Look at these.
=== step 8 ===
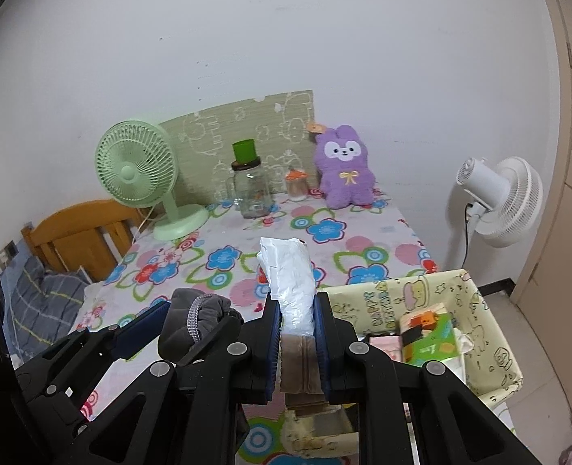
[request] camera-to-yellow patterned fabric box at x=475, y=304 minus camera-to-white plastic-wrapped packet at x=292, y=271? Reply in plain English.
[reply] Roughly 0.071 metres.
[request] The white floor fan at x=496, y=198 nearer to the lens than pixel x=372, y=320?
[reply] no
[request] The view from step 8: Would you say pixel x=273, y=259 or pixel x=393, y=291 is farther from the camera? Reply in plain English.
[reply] That would be pixel x=393, y=291.
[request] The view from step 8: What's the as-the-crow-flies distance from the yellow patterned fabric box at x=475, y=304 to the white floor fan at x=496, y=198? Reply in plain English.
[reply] Roughly 0.536 metres in a straight line.
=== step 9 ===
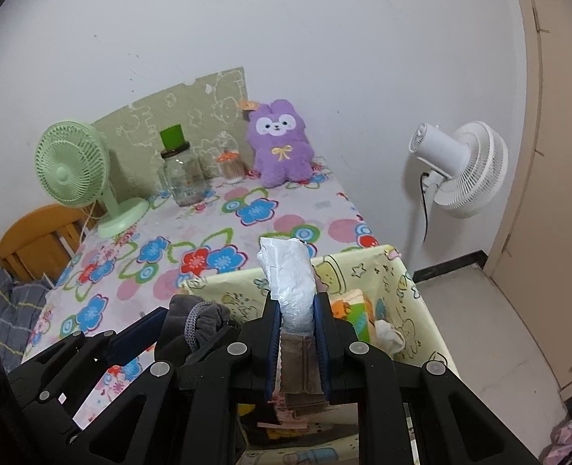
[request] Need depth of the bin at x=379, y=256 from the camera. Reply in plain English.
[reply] The depth is 0.207 metres.
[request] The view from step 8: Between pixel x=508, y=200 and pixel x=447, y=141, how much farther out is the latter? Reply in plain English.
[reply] About 0.142 metres further away.
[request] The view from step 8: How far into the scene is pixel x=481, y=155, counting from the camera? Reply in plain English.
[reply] 0.633 metres from the camera.
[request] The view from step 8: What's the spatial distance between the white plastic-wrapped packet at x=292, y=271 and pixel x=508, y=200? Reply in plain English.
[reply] About 0.714 metres, straight-line.
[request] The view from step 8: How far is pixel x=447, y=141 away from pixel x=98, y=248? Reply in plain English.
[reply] 1.330 metres
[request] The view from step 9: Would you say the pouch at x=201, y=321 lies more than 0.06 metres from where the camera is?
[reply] yes
